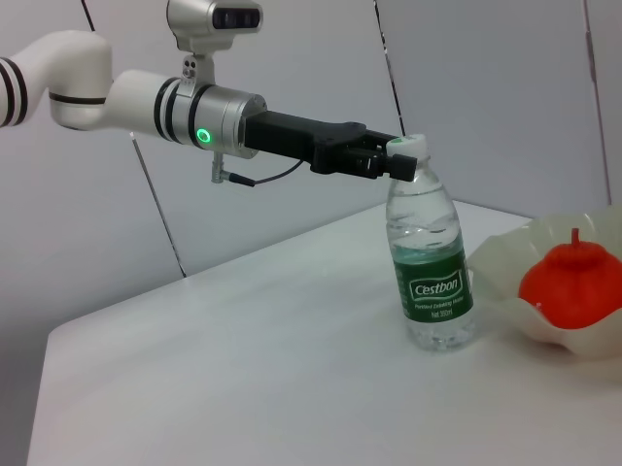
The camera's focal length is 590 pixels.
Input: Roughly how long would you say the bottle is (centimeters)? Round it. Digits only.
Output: 19
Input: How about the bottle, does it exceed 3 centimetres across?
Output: yes
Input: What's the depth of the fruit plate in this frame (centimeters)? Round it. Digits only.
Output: 54
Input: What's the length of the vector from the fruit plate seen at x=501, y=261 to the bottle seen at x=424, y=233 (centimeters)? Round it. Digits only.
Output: 11
